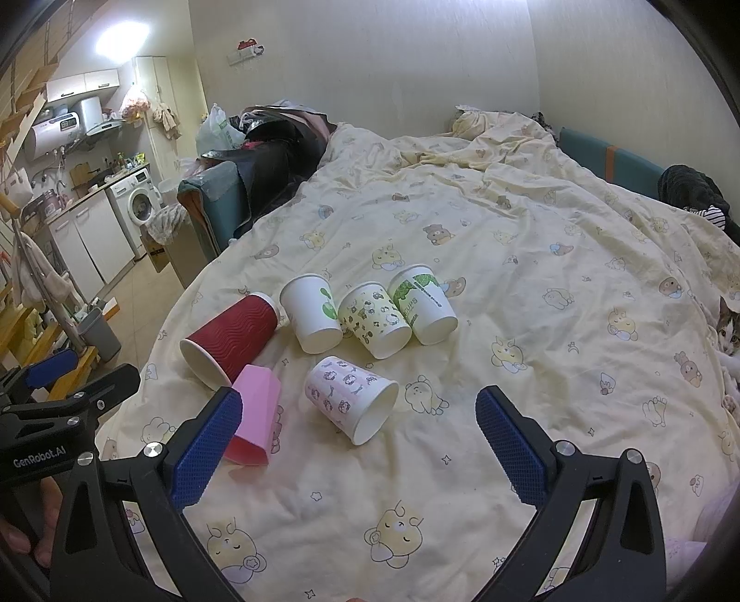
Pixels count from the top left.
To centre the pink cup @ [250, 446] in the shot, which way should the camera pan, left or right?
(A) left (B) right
A

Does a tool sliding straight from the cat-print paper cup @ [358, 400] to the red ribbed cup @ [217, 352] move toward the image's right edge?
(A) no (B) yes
A

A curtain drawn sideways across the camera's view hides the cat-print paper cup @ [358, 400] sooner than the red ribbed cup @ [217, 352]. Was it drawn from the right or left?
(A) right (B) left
A

